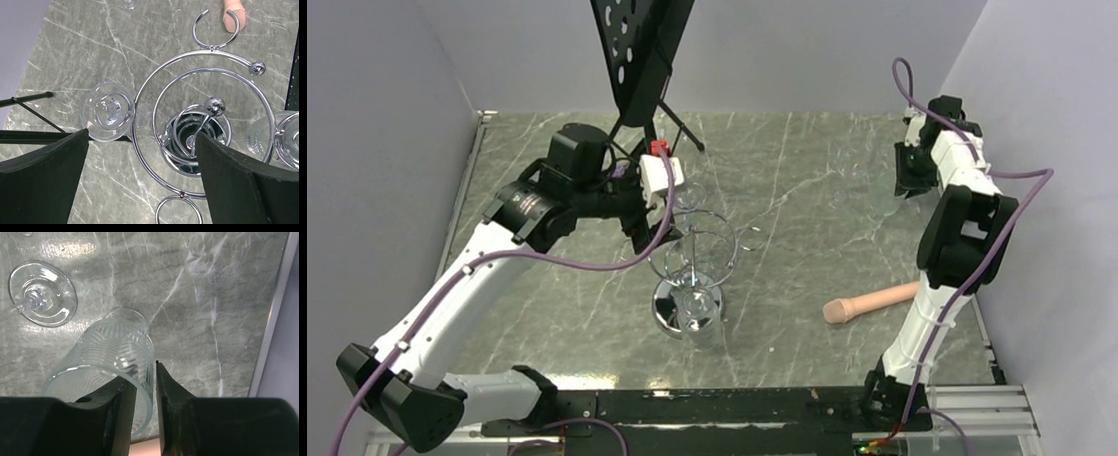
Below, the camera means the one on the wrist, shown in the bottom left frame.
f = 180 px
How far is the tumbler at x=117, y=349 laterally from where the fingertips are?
left 1.9 centimetres
